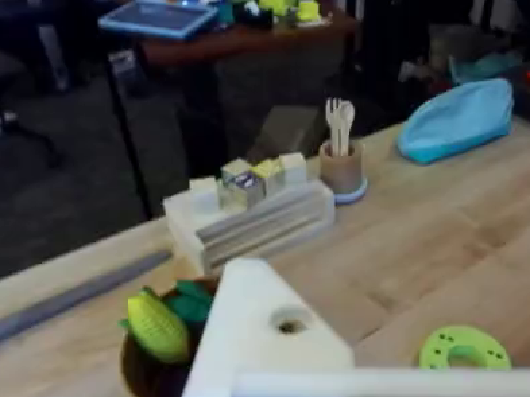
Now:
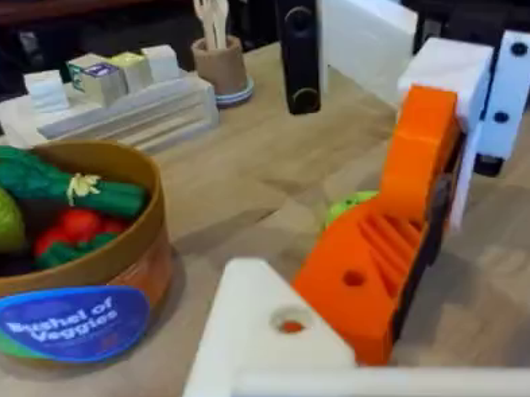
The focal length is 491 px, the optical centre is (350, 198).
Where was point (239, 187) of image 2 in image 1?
[348, 298]
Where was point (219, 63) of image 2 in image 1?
[340, 169]
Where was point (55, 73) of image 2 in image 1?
[213, 179]
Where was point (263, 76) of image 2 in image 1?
[377, 165]
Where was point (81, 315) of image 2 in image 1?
out of view
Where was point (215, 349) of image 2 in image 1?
on the gripper
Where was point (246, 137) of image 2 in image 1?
[357, 241]
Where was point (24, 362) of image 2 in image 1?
out of view
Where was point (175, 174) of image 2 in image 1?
[296, 275]
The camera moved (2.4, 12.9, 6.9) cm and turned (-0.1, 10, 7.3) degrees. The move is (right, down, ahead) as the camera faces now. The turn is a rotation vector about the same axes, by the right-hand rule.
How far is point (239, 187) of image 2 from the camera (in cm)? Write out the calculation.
Same point in image 1: (348, 298)
Lens distortion: small
With the camera's turn undone = (348, 298) rotated by (0.1, -10, -7.3) degrees = (275, 303)
Shift in y = 303 - 187 = 116 px
Pixels from centre = 303 - 198 = 105 px
Depth = (focal length * move down - pixels from centre * move ahead) / shift = (491 * 12.9 - 105 * 6.9) / 116 = (6333.9 - 724.5) / 116 = 5609.4 / 116 = 48.4 cm
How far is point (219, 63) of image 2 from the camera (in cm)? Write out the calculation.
Same point in image 1: (340, 169)
Lens distortion: small
With the camera's turn undone = (340, 169) rotated by (0.1, -10, -7.3) degrees = (250, 175)
Shift in y = 175 - 63 = 112 px
Pixels from centre = 175 - 198 = -23 px
Depth = (focal length * move down - pixels from centre * move ahead) / shift = (491 * 12.9 - (-23) * 6.9) / 112 = (6333.9 - (-158.7)) / 112 = 6492.6 / 112 = 58.0 cm
